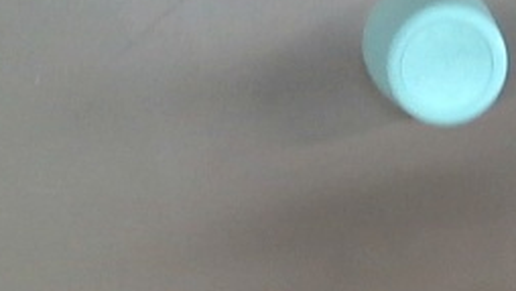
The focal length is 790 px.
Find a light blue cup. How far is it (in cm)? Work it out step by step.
Position in the image: (433, 41)
Endpoints: (390, 97), (484, 4)
Span in pixels = √((484 − 390)² + (97 − 4)²) = 132 px
True span ≈ 6.3 cm
Depth = focal length × true span / span in pixels = 790 × 6.3 / 132 = 37.7 cm
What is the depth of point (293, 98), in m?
0.453
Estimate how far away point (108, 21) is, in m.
0.435
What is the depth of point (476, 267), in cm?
49.0
